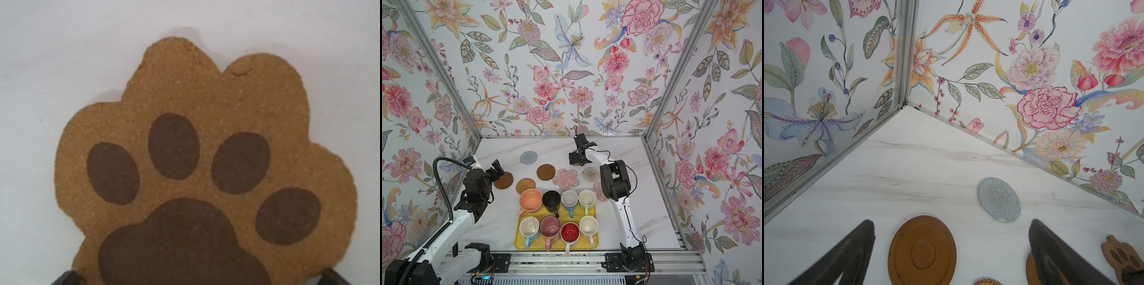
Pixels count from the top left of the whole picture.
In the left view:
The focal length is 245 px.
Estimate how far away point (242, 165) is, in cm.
9.3
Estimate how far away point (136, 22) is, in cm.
10.3
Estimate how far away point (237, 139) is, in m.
0.093
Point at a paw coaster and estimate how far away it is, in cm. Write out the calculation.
Location: (197, 172)
Opposite edges: (55, 181), (351, 236)
Size in the image = √((351 − 55)² + (236 − 181)²) = 301 px
Real size ≈ 11.6 cm
Depth = focal length × real size / size in the image = 245 × 11.6 / 301 = 9.4 cm
